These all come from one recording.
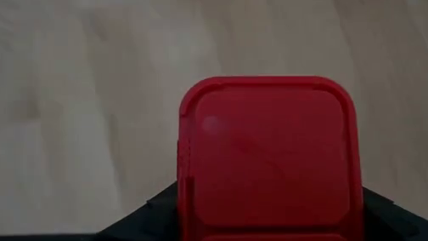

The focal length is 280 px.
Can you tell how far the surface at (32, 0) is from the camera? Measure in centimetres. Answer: Around 21.6 centimetres.
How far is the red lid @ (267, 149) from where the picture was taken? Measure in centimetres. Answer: Around 7.0 centimetres.
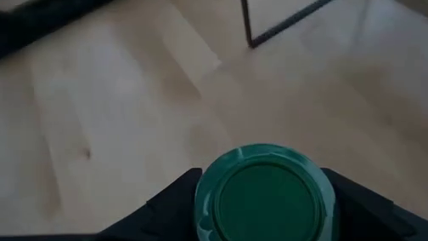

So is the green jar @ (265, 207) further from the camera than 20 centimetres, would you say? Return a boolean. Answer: False
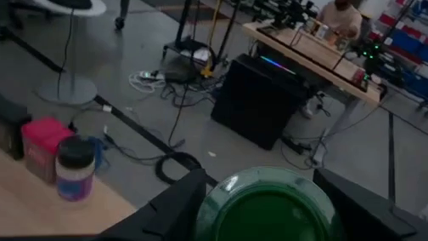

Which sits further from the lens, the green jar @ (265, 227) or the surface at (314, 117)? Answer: The surface at (314, 117).
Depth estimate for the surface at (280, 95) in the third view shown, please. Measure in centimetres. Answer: Around 207.2 centimetres.
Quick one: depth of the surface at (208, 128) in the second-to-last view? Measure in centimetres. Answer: Around 29.3 centimetres.
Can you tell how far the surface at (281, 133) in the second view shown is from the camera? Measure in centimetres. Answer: Around 27.0 centimetres.
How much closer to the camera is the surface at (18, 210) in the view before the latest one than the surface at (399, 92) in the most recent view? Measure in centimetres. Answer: 472.3 centimetres.
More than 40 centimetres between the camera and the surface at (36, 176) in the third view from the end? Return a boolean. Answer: False
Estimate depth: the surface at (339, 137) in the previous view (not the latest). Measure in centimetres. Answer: Around 25.5 centimetres.
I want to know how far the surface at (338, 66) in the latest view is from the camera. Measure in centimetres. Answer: Around 226.9 centimetres.
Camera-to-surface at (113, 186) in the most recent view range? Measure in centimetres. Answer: Around 157.6 centimetres.
